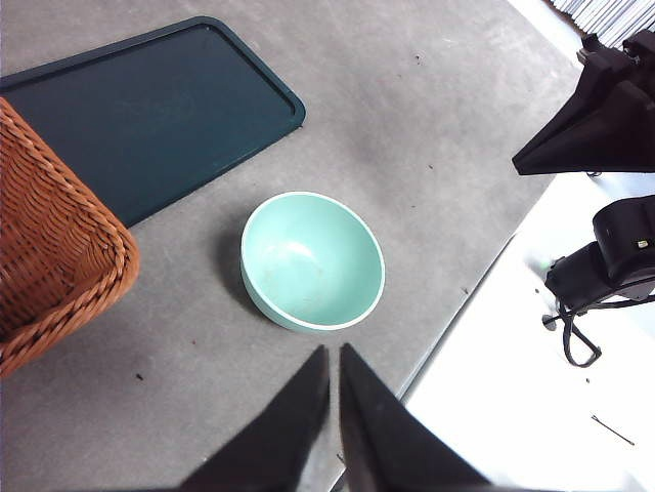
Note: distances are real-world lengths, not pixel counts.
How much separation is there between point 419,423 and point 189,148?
15.42 inches

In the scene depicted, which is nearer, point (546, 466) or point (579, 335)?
point (546, 466)

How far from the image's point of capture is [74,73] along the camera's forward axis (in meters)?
0.411

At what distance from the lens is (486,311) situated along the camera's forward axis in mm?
485

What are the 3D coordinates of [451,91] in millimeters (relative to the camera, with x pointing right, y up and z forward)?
(164, 218, 655)

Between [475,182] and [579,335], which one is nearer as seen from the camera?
[579,335]

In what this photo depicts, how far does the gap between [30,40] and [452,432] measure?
50.7 centimetres

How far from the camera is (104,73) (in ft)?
1.395

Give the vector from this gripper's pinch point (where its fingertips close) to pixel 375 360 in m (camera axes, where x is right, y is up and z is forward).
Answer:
(0.034, -0.070, 0.284)

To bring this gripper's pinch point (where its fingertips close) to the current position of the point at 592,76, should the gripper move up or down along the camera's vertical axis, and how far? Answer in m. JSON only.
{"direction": "up", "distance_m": 0.132}

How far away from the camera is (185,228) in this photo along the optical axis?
0.390 meters

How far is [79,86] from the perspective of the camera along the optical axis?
408 mm

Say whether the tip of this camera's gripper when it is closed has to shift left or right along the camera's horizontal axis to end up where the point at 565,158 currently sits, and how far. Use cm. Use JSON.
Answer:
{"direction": "right", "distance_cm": 14.8}

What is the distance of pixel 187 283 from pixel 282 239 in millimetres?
91

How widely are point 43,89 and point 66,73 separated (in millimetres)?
27

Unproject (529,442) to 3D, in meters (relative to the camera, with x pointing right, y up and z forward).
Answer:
(0.179, -0.180, 0.430)

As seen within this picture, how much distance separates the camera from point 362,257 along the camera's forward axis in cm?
40.9

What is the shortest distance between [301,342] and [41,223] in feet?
0.685

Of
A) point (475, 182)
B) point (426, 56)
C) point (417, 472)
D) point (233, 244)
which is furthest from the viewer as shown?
point (426, 56)

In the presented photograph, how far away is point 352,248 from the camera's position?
0.415 metres

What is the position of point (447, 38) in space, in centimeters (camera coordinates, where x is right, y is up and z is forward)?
(17.3, 32.0, 71.9)

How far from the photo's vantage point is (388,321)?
432 millimetres

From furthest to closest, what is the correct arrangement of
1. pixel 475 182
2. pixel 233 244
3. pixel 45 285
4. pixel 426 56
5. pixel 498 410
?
pixel 426 56 > pixel 475 182 > pixel 498 410 > pixel 233 244 > pixel 45 285

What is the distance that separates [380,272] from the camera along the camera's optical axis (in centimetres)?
39.4

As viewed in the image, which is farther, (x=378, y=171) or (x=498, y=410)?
(x=378, y=171)

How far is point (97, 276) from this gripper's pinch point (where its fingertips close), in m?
0.231

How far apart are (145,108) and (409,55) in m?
0.386
